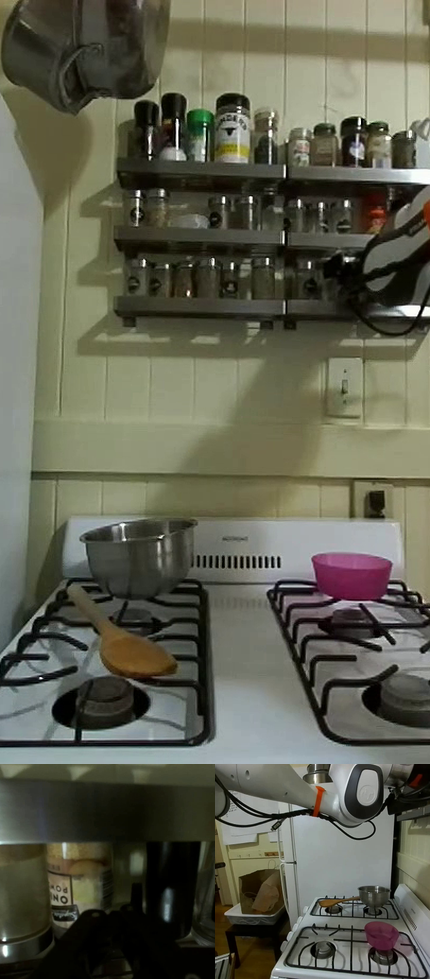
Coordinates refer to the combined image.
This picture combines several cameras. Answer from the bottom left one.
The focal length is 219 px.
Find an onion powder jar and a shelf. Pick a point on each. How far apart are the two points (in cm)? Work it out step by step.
Onion powder jar: at (80, 883), depth ~ 13.2 cm
Shelf: at (134, 812), depth ~ 9.4 cm
Difference in the image plane ~ 4.6 cm
Depth difference = 13.2 - 9.4 = 3.8 cm
Distance = sqrt(difference in the image plane**2 + depth difference**2) = sqrt(4.6**2 + 3.8**2) = 6.0 cm
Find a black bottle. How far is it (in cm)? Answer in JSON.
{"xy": [172, 883], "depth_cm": 14.7}
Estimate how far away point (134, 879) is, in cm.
18.4
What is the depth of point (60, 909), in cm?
13.8
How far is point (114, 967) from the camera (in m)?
0.17
